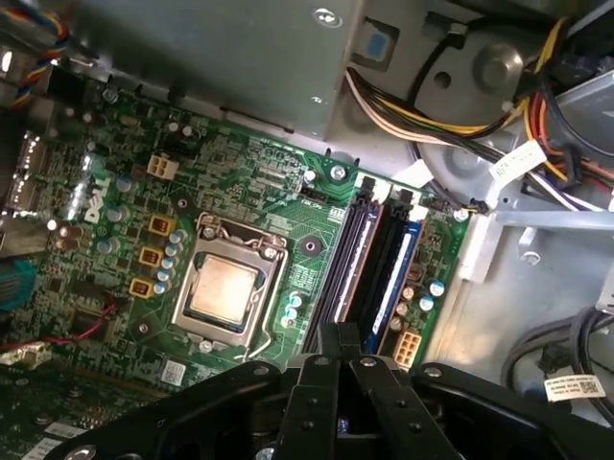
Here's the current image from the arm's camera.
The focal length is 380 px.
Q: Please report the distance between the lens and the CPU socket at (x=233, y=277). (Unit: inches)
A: approximately 8.2in
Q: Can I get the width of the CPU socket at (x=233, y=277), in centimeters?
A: approximately 5.0cm
